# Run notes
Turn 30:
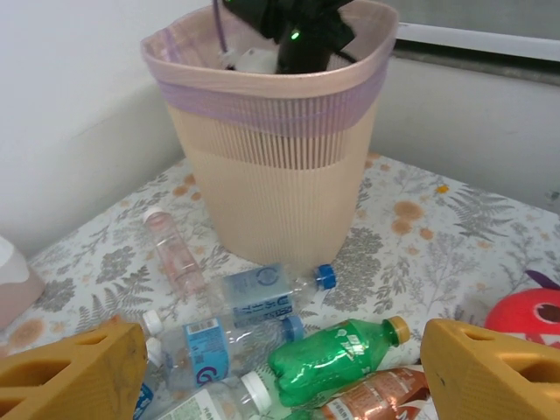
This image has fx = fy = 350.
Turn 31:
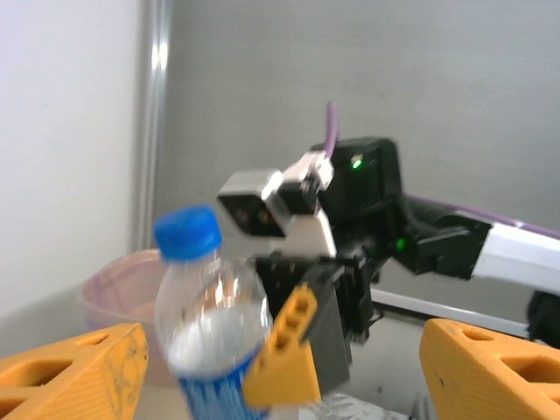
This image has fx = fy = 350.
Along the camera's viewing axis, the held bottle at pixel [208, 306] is sixteen centimetres out.
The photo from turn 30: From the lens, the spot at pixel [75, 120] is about fifty-eight centimetres away.
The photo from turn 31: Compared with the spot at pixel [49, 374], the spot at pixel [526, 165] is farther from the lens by sixty-one centimetres.
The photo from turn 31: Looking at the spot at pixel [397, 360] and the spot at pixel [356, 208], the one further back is the spot at pixel [397, 360].
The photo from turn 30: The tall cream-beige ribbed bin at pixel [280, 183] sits thirty-six centimetres from the camera.
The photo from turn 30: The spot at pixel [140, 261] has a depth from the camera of fifty-four centimetres.
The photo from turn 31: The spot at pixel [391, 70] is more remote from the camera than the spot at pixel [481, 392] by sixty-six centimetres.
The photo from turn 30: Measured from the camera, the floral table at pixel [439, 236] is fifty-three centimetres away.
